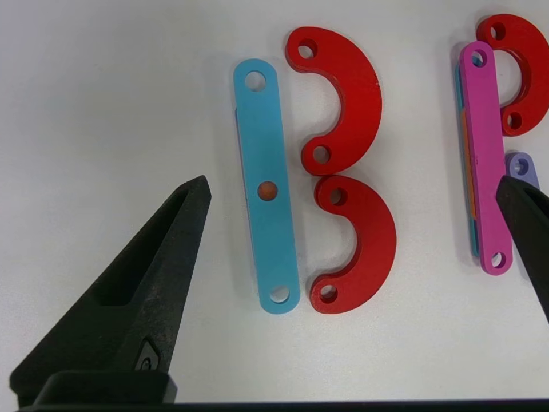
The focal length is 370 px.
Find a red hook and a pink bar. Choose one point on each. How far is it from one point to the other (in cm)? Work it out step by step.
Red hook: pixel (337, 60), depth ≈ 18.2 cm
Pink bar: pixel (477, 76), depth ≈ 19.9 cm
Offset across the image ≈ 7.6 cm
Depth offset = 19.9 − 18.2 = 1.7 cm
Straight-line distance = √(offset across the image² + depth offset²) = √(7.6² + 1.7²) = 7.8 cm
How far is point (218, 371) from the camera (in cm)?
18.5
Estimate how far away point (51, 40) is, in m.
0.157
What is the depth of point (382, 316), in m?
0.206
